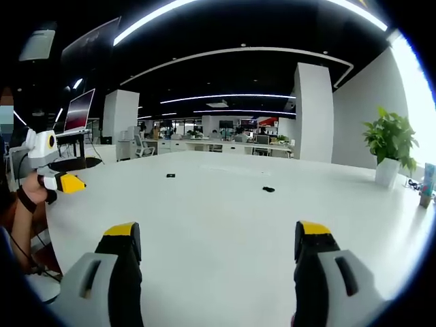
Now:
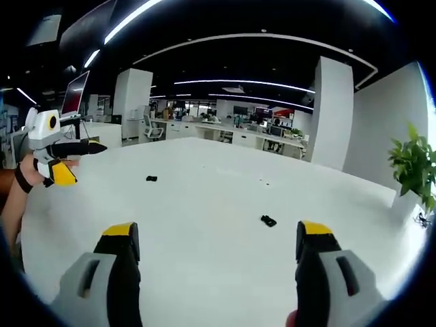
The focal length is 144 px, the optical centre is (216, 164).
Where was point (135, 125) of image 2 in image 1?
[125, 146]
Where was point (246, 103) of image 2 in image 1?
[230, 116]
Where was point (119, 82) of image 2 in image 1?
[107, 104]
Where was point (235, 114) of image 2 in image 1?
[221, 128]
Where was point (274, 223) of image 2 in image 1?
[274, 190]
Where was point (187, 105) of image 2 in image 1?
[174, 124]
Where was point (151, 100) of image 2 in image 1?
[138, 121]
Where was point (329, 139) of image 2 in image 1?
[313, 139]
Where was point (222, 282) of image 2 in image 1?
[250, 219]
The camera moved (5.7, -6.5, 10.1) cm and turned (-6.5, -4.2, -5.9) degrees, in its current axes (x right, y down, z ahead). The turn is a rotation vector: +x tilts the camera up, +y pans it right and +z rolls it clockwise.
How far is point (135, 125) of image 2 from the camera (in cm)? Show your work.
Same point in image 1: (125, 146)
Lens distortion: too large to triangulate
Estimated depth ≈ 398.6 cm
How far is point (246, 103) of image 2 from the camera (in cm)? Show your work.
Same point in image 1: (230, 116)
Lens distortion: too large to triangulate
Estimated depth ≈ 459.9 cm
